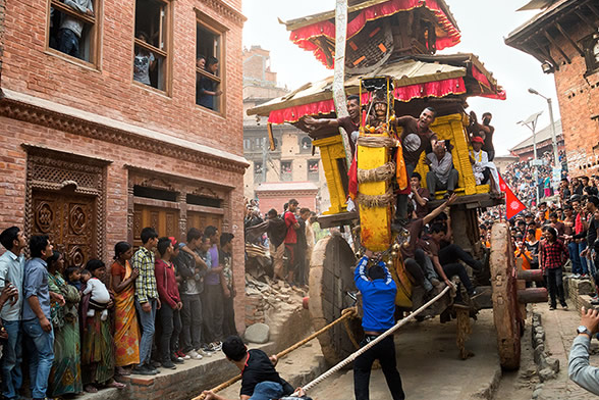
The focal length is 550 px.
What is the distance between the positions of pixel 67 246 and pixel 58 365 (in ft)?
6.18

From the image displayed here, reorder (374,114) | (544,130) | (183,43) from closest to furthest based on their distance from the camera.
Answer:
(374,114) → (183,43) → (544,130)

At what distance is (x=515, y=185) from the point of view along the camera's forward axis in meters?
36.5

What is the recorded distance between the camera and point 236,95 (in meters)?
12.2

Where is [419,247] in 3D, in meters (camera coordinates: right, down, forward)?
(1.75, 0.68, 8.13)

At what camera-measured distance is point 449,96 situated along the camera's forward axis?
8604 mm

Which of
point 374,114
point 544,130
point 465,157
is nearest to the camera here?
point 374,114

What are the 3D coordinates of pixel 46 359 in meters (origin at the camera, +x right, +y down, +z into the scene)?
(-2.93, 1.84, 6.41)

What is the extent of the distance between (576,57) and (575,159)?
4405 millimetres

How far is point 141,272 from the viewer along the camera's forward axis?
8031 millimetres

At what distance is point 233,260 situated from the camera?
1172 centimetres

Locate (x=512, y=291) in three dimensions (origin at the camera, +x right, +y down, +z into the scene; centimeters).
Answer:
(310, 131, 814)

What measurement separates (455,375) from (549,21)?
20.1m

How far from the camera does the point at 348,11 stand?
32.7 ft

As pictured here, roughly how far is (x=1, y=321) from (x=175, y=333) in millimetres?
3042

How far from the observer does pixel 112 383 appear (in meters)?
7.48

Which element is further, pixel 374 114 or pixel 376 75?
pixel 376 75

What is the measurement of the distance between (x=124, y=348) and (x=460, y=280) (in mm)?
4975

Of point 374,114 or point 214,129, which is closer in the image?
point 374,114

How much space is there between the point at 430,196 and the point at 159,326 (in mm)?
4757

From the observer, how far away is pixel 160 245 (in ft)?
28.1

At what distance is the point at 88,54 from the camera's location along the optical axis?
28.7 ft

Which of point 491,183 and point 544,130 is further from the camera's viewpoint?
point 544,130
